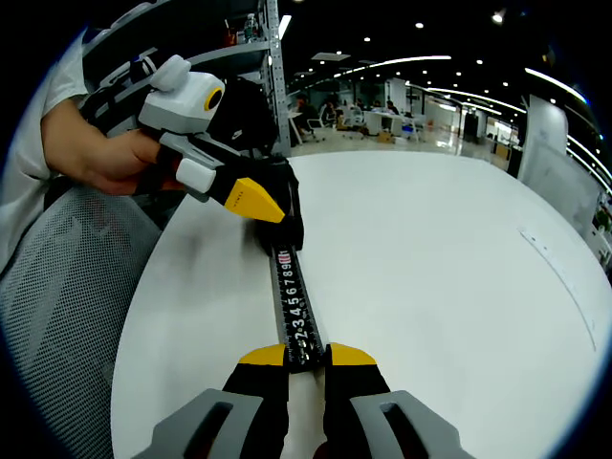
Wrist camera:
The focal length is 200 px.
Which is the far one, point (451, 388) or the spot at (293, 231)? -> the spot at (293, 231)
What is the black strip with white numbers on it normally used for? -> It is normally used for measuring lengths.
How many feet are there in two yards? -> Six feet
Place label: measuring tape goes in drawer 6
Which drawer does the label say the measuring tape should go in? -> The label says it should go in drawer 6.
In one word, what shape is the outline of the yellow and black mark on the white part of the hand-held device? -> Round
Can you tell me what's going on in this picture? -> A person holds a gripper device at one end of a black measuring tape over a white table, while another gripper with yellow tips is at the other end, with an office in the background.
